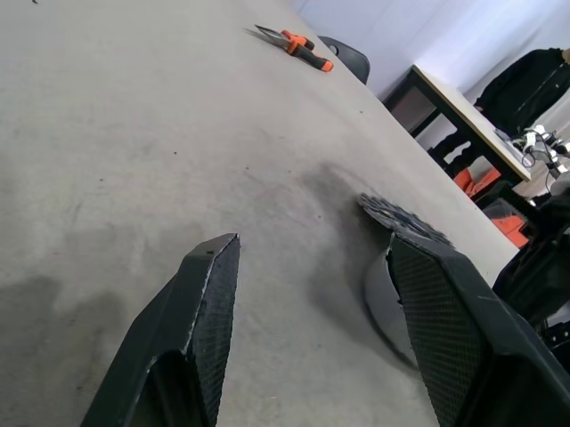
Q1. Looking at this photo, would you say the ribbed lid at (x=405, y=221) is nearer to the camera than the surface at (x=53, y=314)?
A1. No

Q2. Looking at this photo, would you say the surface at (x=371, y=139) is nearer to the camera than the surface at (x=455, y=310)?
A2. No

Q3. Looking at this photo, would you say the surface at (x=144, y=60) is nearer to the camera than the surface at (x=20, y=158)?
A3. No

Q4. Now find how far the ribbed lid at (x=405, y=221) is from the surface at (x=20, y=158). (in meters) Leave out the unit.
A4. 0.230

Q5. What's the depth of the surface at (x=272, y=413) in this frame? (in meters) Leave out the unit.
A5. 0.107

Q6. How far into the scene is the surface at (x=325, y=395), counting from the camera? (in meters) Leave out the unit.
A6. 0.125

